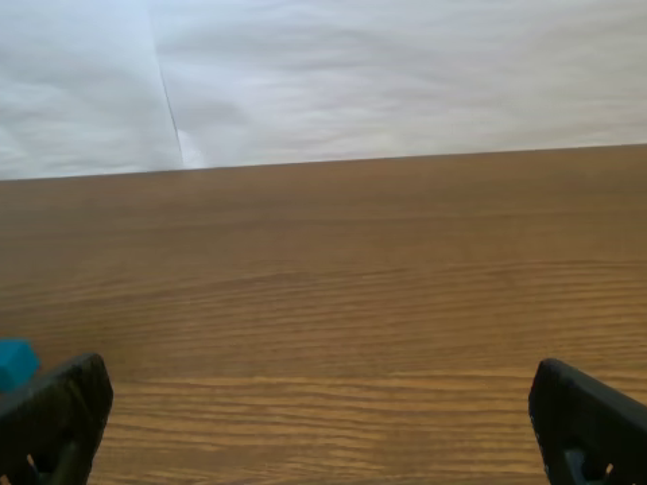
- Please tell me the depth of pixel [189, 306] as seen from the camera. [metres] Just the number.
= 0.385
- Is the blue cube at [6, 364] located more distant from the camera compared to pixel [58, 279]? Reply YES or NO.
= NO
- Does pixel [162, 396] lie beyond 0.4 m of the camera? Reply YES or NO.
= NO
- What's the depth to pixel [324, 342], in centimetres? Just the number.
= 33.7
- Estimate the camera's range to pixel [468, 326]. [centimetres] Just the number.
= 34.0
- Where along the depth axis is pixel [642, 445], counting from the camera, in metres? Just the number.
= 0.066
